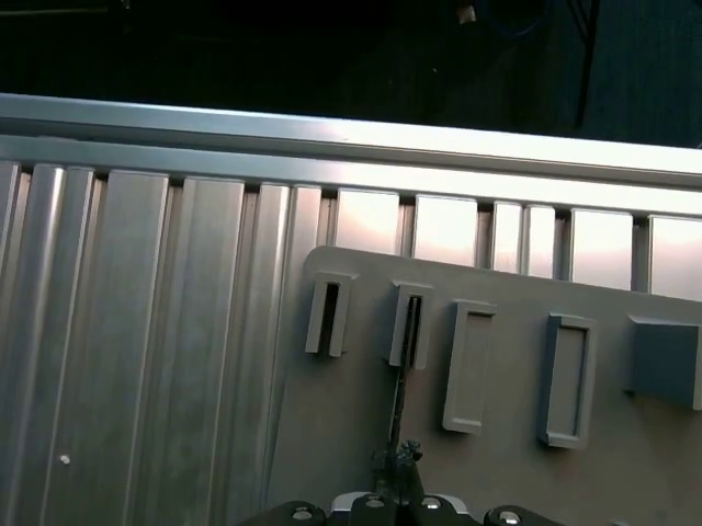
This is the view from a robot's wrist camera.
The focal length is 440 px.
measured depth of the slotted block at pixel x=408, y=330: 184 mm
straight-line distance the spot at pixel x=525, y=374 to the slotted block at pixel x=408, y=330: 68 mm
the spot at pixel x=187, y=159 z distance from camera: 218 mm
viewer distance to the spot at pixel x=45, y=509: 206 mm
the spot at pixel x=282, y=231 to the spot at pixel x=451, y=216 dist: 85 mm
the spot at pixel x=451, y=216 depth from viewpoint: 218 mm
